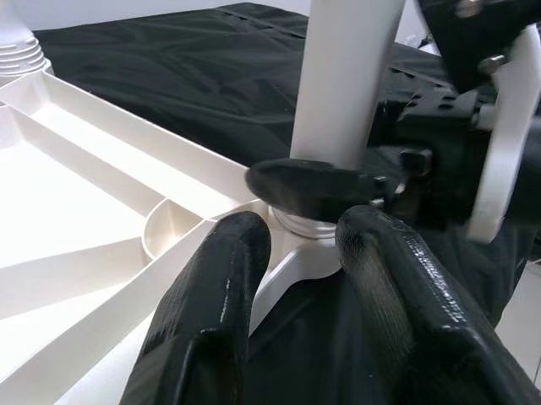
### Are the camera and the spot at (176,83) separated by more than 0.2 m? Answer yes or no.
yes

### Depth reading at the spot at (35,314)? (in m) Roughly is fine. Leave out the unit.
0.17

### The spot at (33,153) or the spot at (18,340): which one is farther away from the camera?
spot at (33,153)

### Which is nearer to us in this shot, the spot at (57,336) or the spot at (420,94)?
spot at (57,336)

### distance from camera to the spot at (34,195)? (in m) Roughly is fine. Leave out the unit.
0.24

